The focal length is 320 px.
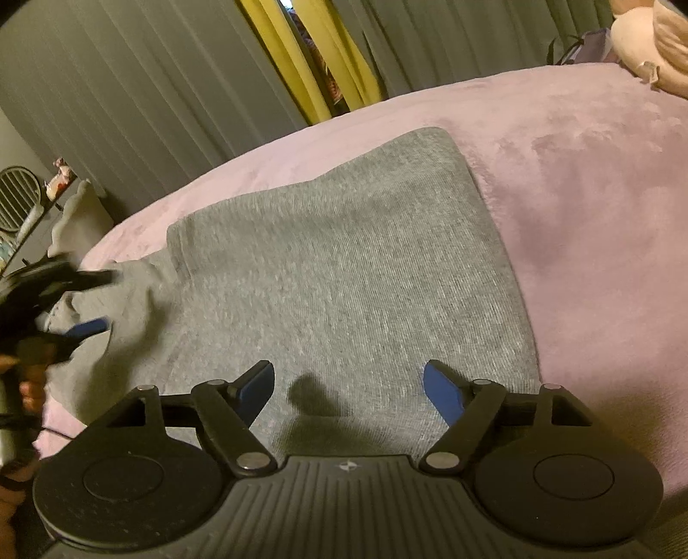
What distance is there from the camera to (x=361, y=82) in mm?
1034

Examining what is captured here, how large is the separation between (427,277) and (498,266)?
0.148 feet

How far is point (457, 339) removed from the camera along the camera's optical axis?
0.172m

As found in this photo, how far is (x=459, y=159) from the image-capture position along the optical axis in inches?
9.07

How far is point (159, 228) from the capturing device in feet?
1.689

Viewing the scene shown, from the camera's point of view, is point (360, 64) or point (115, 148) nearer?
point (360, 64)

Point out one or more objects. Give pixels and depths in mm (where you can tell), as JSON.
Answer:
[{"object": "yellow curtain strip", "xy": [331, 43], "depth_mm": 886}, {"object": "pink blanket", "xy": [602, 193], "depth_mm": 187}, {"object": "pale stuffed toy", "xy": [645, 38]}]

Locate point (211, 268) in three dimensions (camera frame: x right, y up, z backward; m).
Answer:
(-0.130, 0.022, -0.275)

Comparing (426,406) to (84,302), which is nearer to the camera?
(426,406)

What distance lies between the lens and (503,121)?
11.56 inches

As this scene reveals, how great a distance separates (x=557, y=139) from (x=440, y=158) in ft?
0.463

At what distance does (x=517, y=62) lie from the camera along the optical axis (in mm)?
835

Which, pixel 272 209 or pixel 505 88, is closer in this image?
pixel 272 209

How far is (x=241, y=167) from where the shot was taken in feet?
1.692

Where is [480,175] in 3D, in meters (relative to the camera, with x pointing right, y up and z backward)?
(0.114, 0.103, -0.253)

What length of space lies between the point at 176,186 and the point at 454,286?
64.39 inches

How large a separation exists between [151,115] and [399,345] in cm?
154.8

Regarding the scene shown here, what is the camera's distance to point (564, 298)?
0.539 feet
